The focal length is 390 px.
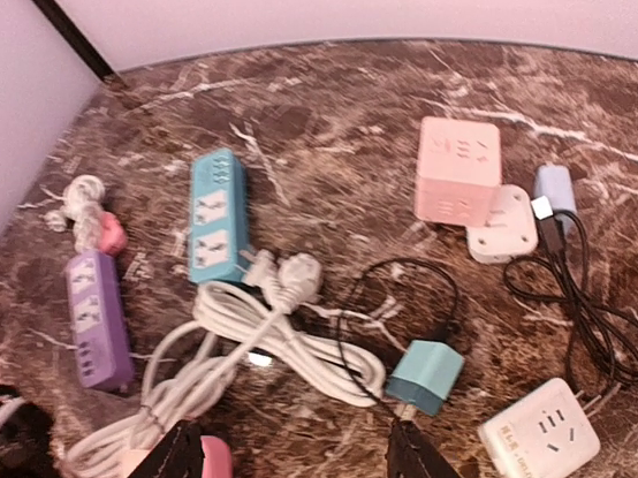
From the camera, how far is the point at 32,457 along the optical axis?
198 millimetres

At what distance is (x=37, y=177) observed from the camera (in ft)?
2.063

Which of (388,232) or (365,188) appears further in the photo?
(365,188)

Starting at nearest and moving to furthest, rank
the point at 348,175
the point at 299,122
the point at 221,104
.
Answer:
1. the point at 348,175
2. the point at 299,122
3. the point at 221,104

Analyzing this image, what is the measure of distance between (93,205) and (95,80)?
53.5 cm

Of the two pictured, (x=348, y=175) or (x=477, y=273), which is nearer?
(x=477, y=273)

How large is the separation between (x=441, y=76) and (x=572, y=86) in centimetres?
15.6

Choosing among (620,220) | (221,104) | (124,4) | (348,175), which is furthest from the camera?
(124,4)

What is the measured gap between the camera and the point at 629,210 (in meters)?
0.279

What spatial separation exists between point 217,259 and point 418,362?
0.646ft

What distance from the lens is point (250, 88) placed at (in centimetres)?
51.9

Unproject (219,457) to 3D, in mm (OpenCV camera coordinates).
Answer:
(-68, 153, 240)

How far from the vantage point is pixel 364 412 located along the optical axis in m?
0.276

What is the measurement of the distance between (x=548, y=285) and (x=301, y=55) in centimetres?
43.8

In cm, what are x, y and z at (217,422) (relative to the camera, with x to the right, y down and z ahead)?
(-8.5, 15.6, 30.3)

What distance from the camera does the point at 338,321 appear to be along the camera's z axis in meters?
0.316

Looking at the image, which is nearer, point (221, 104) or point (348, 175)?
point (348, 175)

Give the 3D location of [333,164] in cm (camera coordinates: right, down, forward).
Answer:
(1.5, -7.7, 40.3)

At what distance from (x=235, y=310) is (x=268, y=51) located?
1.385 ft

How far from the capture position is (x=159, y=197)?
1.527 feet

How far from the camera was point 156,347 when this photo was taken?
14.12 inches

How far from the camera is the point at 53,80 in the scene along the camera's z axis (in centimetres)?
67.1

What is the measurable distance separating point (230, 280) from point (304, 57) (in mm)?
346
